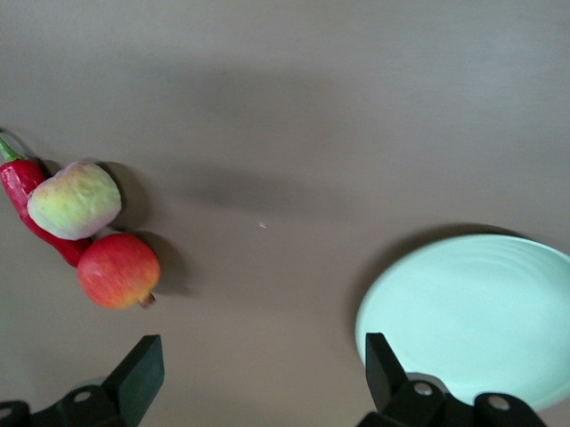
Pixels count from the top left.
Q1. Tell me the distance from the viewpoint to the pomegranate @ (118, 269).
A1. Around 34.1 cm

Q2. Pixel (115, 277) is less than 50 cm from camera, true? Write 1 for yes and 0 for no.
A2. 1

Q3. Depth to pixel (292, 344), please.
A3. Around 41.1 cm

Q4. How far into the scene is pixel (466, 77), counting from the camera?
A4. Around 27.8 cm

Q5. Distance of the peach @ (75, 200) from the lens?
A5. Around 31.1 cm

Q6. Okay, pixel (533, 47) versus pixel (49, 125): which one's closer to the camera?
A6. Pixel (533, 47)

